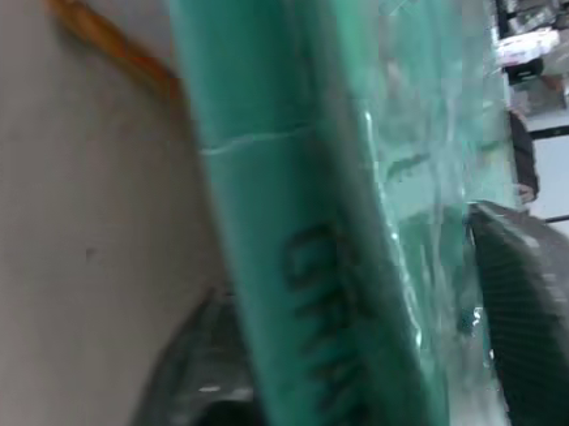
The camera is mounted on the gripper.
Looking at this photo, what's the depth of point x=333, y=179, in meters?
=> 0.065
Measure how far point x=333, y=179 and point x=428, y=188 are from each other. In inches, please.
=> 0.9
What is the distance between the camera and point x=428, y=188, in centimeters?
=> 8.1
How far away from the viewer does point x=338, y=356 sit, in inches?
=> 2.6
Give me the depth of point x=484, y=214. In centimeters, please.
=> 9.4
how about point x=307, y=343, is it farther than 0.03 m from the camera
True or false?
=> true
